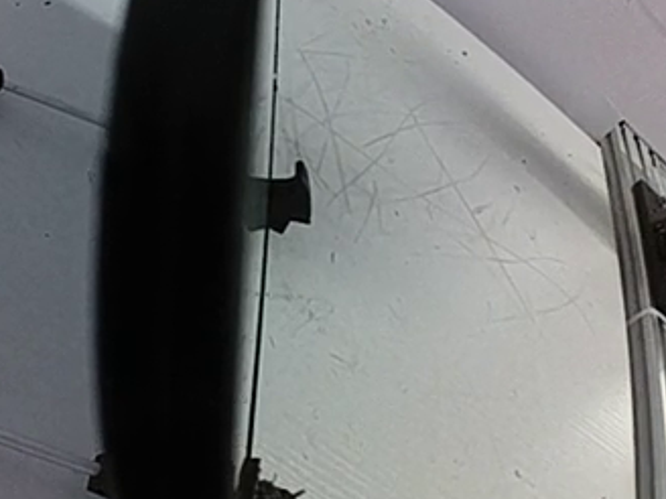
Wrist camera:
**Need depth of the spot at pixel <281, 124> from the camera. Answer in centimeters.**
39.4 cm.

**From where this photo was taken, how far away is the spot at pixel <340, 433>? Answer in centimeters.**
29.2 cm, roughly.

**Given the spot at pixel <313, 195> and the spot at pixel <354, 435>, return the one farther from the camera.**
The spot at pixel <313, 195>, I'd say.

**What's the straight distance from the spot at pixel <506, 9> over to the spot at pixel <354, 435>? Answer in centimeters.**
My estimate is 55.9 cm.

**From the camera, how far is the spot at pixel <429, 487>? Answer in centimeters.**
30.5 cm from the camera.

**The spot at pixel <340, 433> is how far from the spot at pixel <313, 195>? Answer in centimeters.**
Straight line: 13.6 cm.

